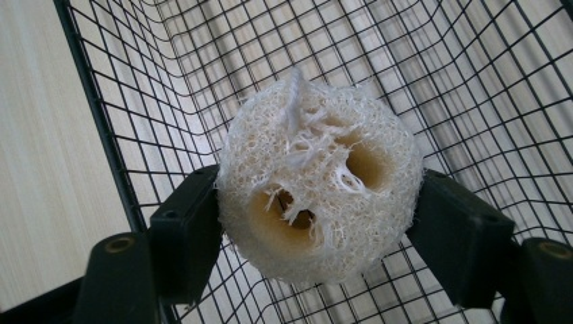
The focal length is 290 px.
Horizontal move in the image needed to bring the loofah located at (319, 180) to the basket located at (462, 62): right.
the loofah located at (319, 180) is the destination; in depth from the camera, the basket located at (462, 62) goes closer
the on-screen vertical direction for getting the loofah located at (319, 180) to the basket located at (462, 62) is up
